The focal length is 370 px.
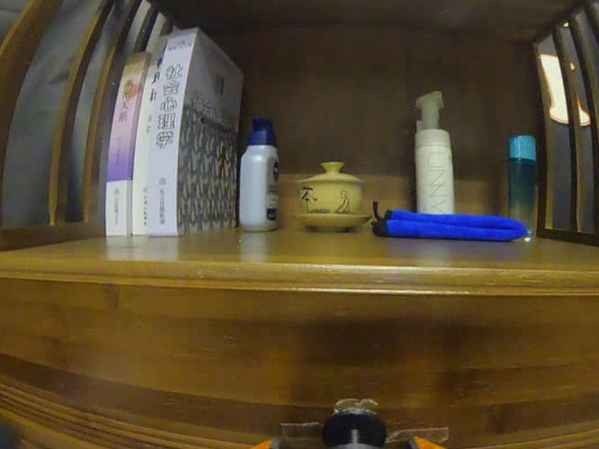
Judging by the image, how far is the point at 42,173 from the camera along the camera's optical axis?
0.284 metres

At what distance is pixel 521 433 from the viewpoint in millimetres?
123

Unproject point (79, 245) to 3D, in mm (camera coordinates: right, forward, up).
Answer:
(-174, 256, -11)

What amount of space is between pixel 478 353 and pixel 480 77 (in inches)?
19.79

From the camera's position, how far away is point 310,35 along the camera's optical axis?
0.504m

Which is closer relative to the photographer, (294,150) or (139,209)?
(139,209)

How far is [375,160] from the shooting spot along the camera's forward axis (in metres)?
0.492

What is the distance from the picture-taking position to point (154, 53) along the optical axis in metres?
0.353

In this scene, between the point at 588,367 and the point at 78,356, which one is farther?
the point at 78,356

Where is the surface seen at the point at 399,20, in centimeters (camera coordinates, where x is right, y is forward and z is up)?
(13.2, 46.5, 36.3)

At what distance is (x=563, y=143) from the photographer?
39.2 centimetres

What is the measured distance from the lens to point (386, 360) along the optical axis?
0.136m

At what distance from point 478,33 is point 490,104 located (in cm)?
14.7

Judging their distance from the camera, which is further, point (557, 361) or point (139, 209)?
point (139, 209)

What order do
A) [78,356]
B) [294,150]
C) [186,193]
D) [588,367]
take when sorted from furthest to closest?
[294,150] → [186,193] → [78,356] → [588,367]

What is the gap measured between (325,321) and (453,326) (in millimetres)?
52

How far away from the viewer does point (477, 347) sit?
0.431ft

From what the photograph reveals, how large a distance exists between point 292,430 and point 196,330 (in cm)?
6.6

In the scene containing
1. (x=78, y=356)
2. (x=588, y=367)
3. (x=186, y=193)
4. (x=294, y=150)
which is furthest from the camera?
(x=294, y=150)

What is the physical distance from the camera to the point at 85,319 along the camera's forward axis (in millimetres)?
157

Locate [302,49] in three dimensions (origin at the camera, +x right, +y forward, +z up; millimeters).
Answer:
(-4, 506, 309)

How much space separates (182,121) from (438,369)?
0.317m

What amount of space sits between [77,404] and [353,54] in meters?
0.561
